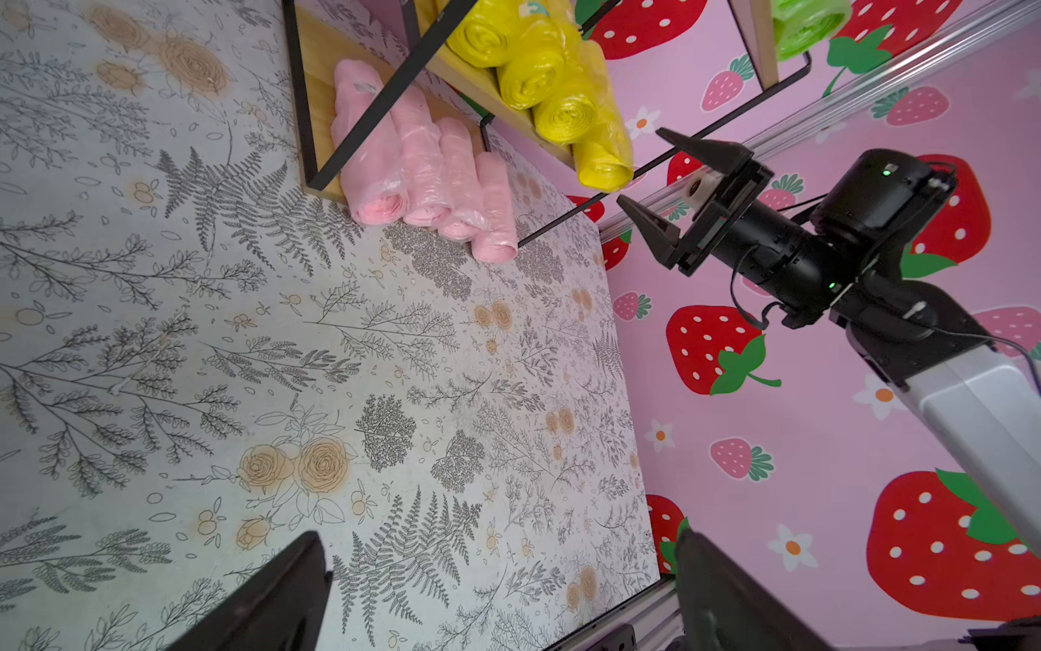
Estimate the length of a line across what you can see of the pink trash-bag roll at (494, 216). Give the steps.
Actual span ≈ 13.8 cm
Edges: (494, 153), (494, 262)
Apparent span = 262 − 153 = 109 px
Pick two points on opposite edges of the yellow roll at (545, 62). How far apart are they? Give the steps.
Actual span ≈ 3.8 cm
Edges: (514, 50), (563, 70)
Apparent span = √((563 − 514)² + (70 − 50)²) = 53 px
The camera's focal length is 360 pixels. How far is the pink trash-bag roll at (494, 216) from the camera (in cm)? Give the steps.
Distance from the camera = focal length × actual span ÷ apparent span = 360 × 13.8 ÷ 109 = 45.6 cm
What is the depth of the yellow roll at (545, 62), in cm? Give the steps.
Distance from the camera = focal length × actual span ÷ apparent span = 360 × 3.8 ÷ 53 = 25.8 cm
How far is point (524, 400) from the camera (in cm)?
47.9
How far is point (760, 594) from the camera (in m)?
0.070
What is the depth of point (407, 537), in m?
0.312
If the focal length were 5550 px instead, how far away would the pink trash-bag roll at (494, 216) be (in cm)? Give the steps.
Distance from the camera = focal length × actual span ÷ apparent span = 5550 × 13.8 ÷ 109 = 702.7 cm
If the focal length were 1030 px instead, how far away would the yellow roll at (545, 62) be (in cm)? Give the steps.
Distance from the camera = focal length × actual span ÷ apparent span = 1030 × 3.8 ÷ 53 = 73.8 cm
